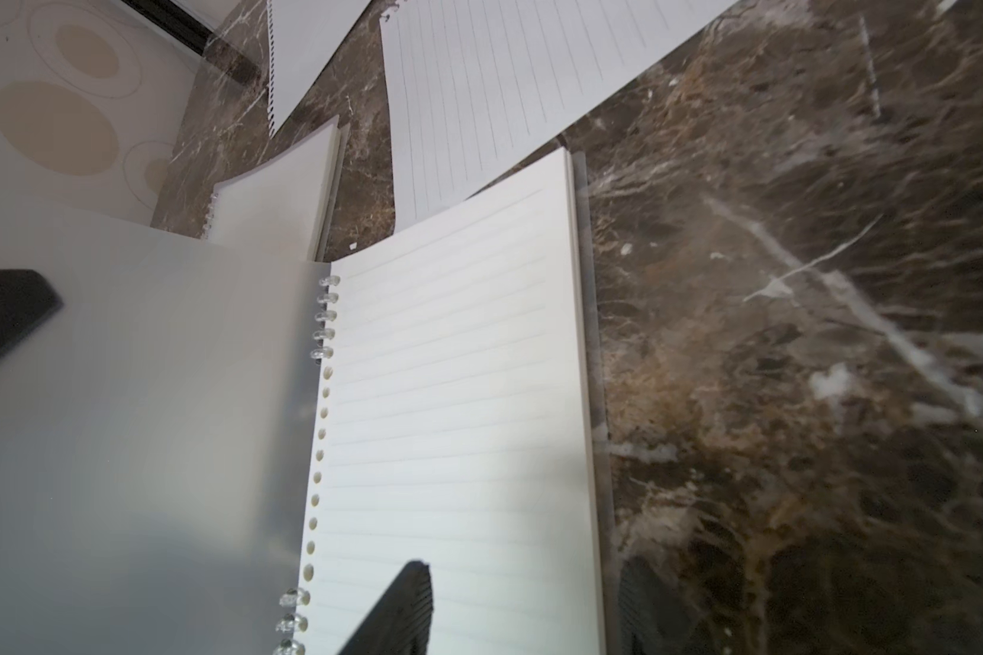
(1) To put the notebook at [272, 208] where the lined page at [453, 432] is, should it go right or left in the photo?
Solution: Right.
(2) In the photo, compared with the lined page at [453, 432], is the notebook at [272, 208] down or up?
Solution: Up.
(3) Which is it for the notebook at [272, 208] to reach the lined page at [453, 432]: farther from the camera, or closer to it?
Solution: Closer.
